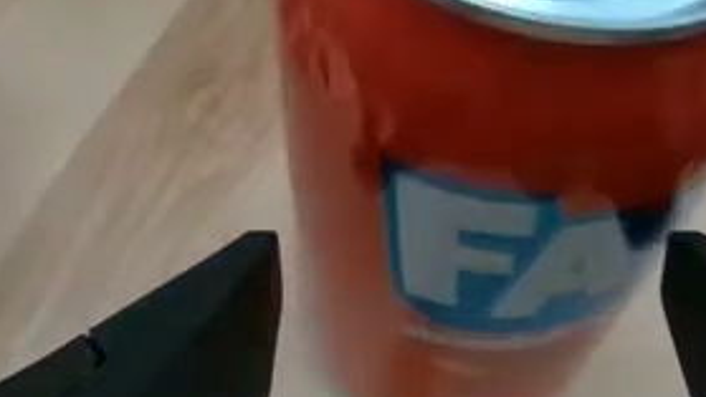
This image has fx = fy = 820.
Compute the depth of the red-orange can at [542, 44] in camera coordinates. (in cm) Approx. 8.3cm.
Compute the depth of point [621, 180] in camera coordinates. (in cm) Approx. 9.0cm.
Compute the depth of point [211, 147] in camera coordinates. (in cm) Approx. 19.8cm.
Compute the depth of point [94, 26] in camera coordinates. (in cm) Approx. 21.6cm.
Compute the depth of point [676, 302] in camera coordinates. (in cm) Approx. 10.3cm.
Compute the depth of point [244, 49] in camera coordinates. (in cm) Approx. 21.5cm.
